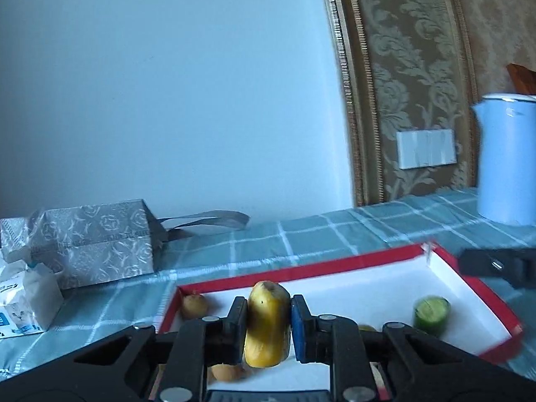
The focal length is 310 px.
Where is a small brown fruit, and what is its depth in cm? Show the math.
Position in the image: (195, 305)
Opposite edges: (181, 306), (209, 306)
Apparent size = 209 - 181 = 28 px
Actual size ≈ 3.1 cm
Distance from the camera = focal length · actual size / apparent size = 310 · 3.1 / 28 = 34.3 cm
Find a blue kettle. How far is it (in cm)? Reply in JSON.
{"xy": [522, 159], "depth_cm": 40.0}
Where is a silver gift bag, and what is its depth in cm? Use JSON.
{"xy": [80, 242], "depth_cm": 43.4}
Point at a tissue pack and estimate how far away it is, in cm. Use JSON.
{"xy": [9, 306], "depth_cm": 29.8}
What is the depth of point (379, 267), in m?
0.359
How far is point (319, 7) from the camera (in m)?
0.587
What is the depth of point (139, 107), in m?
0.660
